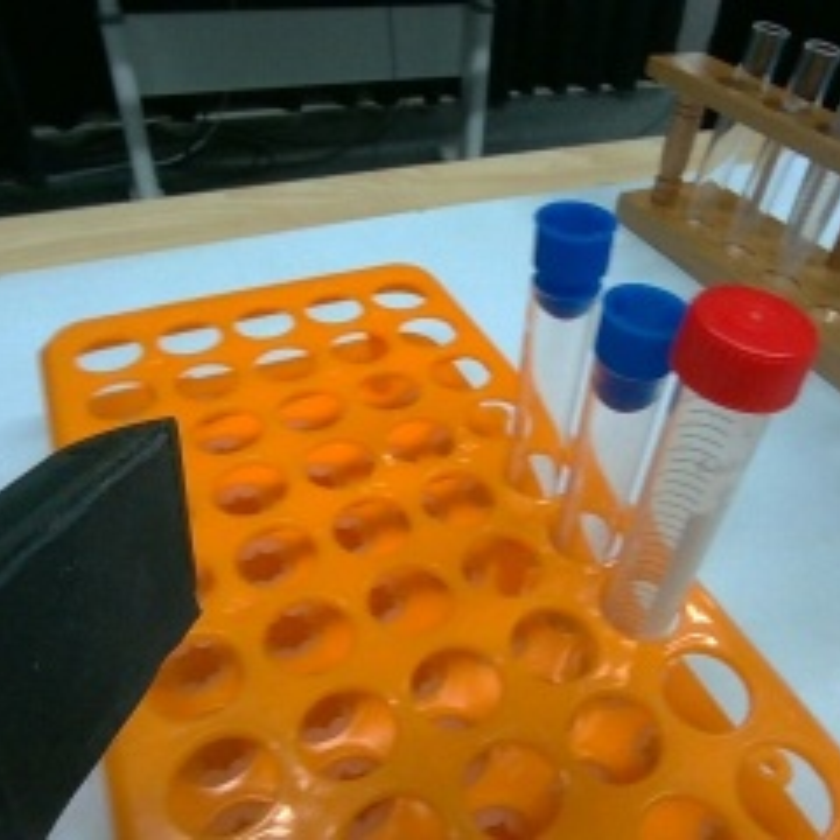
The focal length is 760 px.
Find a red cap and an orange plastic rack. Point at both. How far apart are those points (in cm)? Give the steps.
Red cap: pixel (743, 348), depth ≈ 11.2 cm
Orange plastic rack: pixel (404, 691), depth ≈ 14.7 cm
Offset in the image plane ≈ 8.3 cm
Depth offset = 14.7 − 11.2 = 3.5 cm
Total distance = √(offset in the image plane² + depth offset²) = √(8.3² + 3.5²) = 9.0 cm
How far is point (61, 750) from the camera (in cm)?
6.8
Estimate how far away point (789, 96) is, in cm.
32.4
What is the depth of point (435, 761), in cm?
13.7
